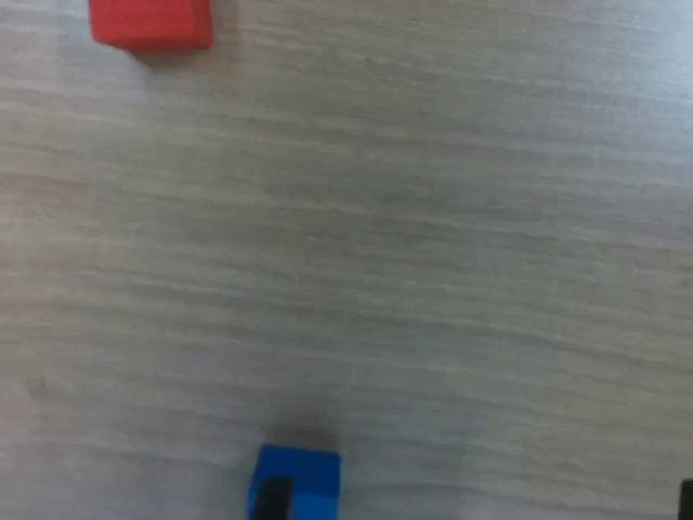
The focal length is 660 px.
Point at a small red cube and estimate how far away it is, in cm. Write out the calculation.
Position in the image: (145, 26)
Opposite edges: (91, 26), (211, 26)
Apparent span = 211 − 91 = 120 px
Real span ≈ 3.0 cm
Distance = focal length × real span ÷ apparent span = 660 × 3.0 ÷ 120 = 16.5 cm
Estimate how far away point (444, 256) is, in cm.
19.7
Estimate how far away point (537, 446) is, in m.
0.209
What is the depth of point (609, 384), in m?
0.205
